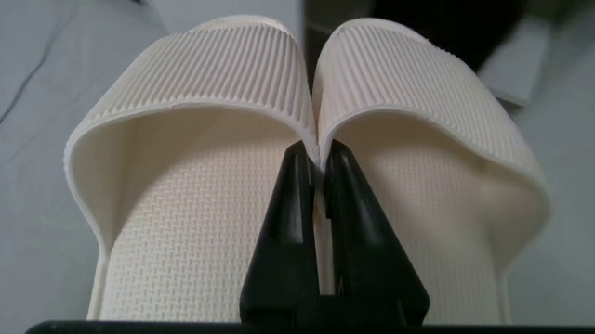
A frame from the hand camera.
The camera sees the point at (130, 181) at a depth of 0.199 meters.
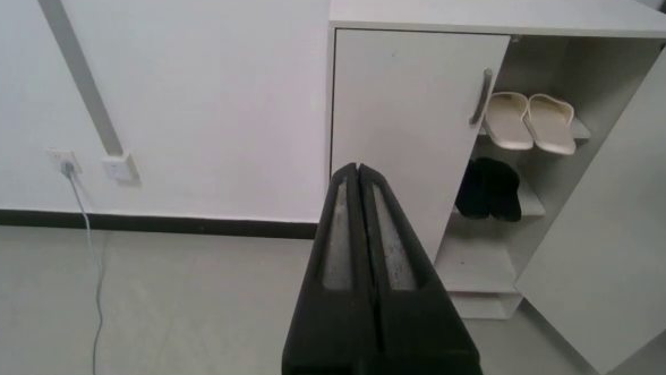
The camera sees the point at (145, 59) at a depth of 0.853 meters.
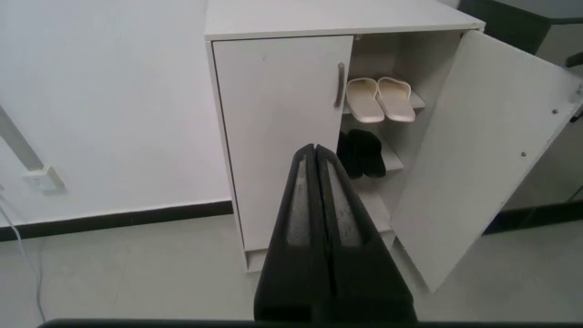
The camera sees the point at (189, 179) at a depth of 1.062 meters.
